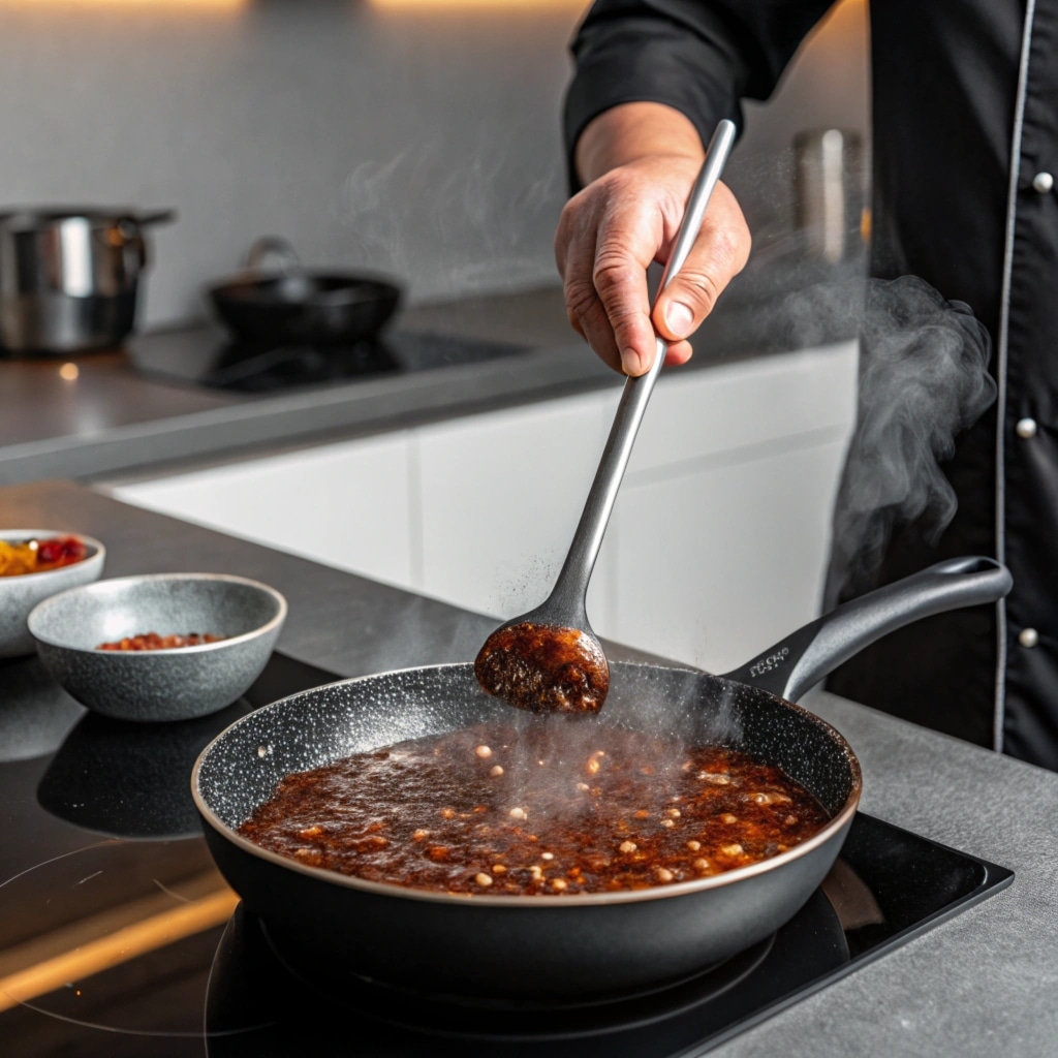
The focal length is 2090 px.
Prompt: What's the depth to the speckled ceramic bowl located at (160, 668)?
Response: About 40 in.

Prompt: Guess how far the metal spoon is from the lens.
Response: About 38 in.

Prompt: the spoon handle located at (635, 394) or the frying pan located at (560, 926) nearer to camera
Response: The frying pan.

